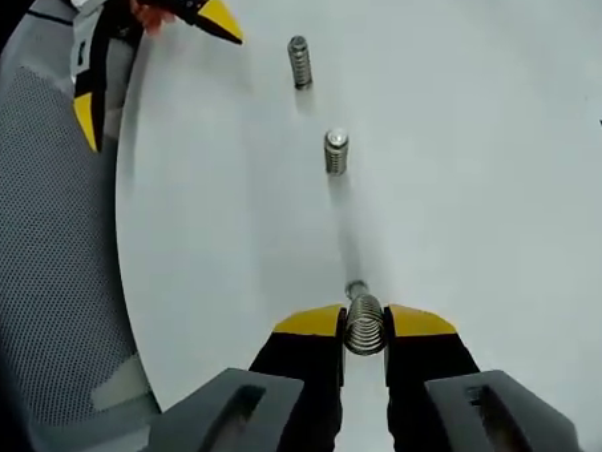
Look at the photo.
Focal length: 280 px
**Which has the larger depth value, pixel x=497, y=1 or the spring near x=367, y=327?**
pixel x=497, y=1

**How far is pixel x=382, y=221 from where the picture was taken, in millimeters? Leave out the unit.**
209

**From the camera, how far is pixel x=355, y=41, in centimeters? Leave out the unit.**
23.2

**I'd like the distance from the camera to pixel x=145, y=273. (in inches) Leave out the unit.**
8.9

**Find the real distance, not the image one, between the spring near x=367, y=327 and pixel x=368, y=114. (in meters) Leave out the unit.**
0.181

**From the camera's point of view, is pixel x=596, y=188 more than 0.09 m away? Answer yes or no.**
yes

